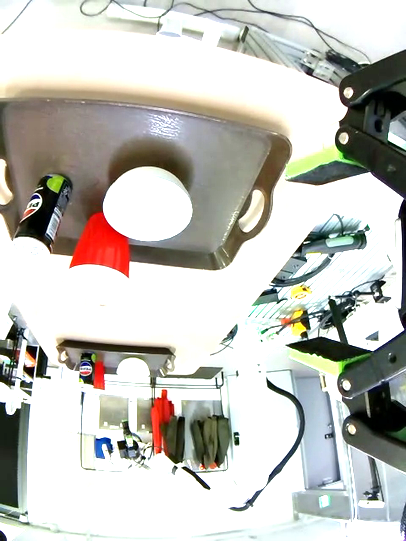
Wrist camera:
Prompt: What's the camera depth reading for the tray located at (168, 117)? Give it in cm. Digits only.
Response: 32.9

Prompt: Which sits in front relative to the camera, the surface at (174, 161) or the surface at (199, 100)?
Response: surface at (199, 100)

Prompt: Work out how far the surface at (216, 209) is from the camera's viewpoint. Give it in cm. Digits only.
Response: 46.1

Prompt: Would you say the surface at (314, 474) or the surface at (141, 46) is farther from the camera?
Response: surface at (314, 474)

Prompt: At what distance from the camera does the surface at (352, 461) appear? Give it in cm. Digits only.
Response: 319.9

